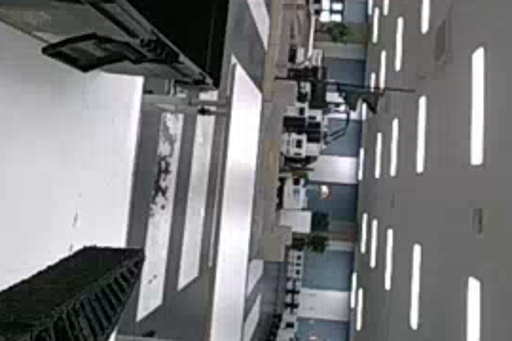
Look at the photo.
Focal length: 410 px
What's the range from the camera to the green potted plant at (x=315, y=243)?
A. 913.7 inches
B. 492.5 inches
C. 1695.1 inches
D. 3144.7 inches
B
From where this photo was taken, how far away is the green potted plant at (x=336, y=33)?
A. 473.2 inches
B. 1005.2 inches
A
